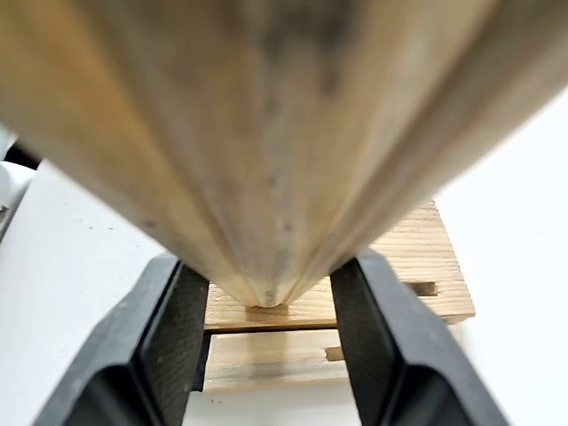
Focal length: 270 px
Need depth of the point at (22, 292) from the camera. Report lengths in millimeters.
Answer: approx. 195mm
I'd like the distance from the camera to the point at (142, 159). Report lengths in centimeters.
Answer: approx. 4cm
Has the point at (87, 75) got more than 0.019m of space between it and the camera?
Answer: yes
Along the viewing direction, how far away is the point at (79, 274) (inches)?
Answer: approx. 8in
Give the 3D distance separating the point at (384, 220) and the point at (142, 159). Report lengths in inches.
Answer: approx. 2in
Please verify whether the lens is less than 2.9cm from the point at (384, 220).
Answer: no
